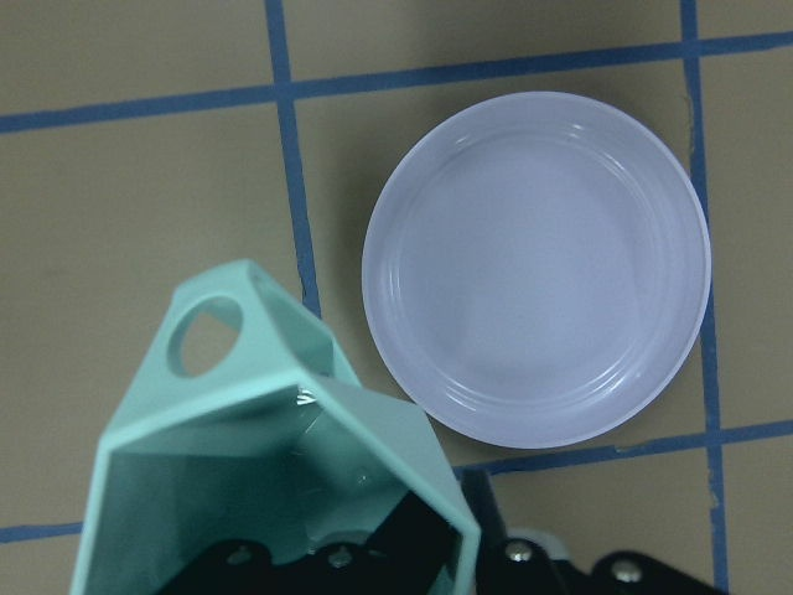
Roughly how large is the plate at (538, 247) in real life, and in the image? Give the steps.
Real size ≈ 20.1 cm
Edges: (522, 93), (549, 446)
Size in the image = sqrt((549 - 522)^2 + (446 - 93)^2) = 354 px
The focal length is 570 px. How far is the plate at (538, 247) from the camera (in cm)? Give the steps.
Distance from the camera = focal length * real size / size in the image = 570 * 20.1 / 354 = 32.4 cm
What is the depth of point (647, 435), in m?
0.366
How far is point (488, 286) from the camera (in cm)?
34.5
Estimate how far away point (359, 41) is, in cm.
33.0
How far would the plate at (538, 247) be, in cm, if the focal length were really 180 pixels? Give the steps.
Distance from the camera = focal length * real size / size in the image = 180 * 20.1 / 354 = 10.2 cm
